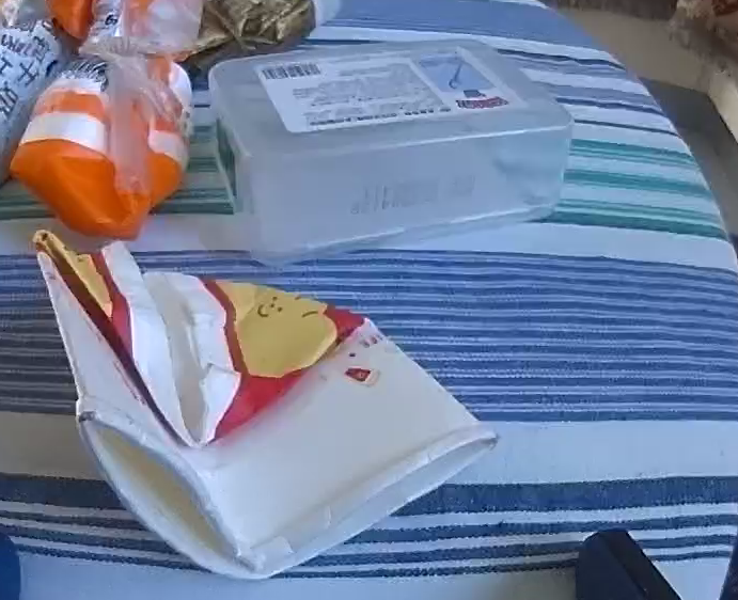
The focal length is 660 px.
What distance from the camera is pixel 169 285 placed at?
0.439 feet

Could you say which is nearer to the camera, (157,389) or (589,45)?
(157,389)

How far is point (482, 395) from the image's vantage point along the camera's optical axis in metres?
0.13

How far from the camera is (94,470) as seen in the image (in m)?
0.11

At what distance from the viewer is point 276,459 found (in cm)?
11.3

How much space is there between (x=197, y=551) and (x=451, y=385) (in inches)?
2.47

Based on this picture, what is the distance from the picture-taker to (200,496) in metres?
0.10

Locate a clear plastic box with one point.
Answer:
(388, 157)

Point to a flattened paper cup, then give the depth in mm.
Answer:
[270, 413], 119 mm

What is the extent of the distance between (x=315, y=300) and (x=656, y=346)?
81 mm

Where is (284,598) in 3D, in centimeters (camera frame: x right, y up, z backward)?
(-1.3, -4.9, -10.1)

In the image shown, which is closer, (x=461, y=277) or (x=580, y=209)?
(x=461, y=277)

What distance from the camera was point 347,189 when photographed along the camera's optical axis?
0.14 metres

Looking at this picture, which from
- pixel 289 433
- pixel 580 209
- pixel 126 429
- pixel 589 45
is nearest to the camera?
pixel 126 429

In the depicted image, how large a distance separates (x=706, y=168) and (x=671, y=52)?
0.668 ft

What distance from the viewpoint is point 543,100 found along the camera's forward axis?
0.528 feet

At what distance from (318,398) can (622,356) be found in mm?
72

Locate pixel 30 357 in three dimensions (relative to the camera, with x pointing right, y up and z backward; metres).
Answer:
(-0.074, -0.012, -0.131)

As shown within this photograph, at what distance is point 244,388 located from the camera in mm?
121
